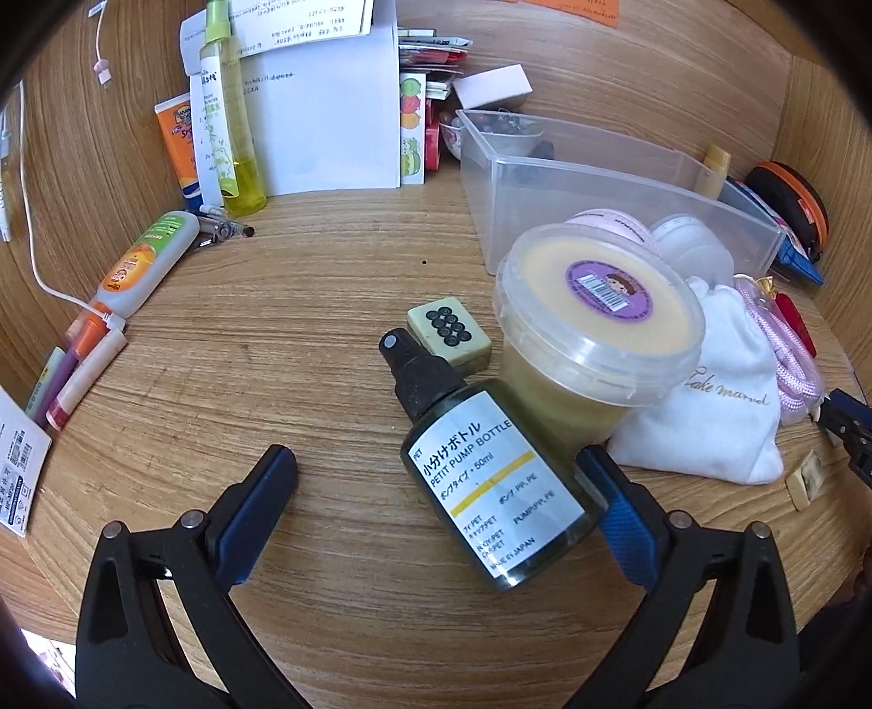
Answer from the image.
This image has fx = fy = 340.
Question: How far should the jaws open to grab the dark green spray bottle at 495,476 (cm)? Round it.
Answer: I'd estimate 3 cm.

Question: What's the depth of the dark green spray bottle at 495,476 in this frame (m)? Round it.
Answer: That's 0.07 m.

